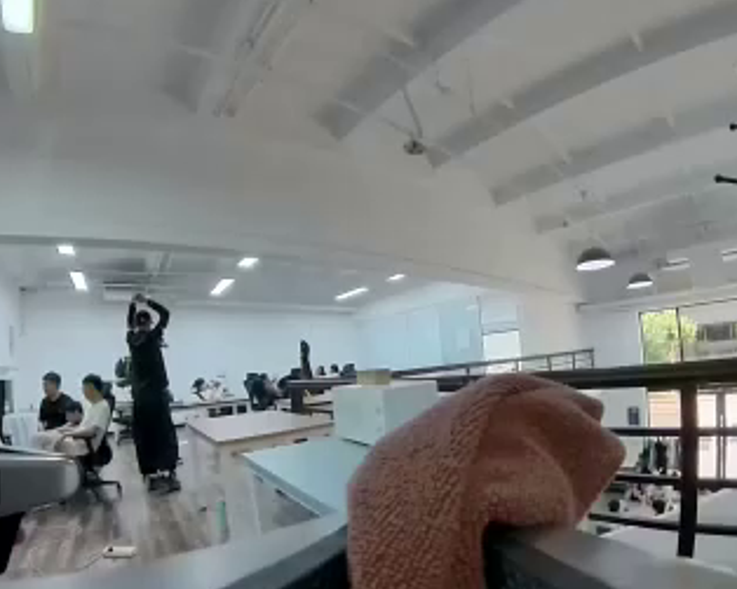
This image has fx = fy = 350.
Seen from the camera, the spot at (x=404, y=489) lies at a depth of 0.07m.
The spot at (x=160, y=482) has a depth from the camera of 3.36m.
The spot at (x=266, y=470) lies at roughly 1.19m from the camera.
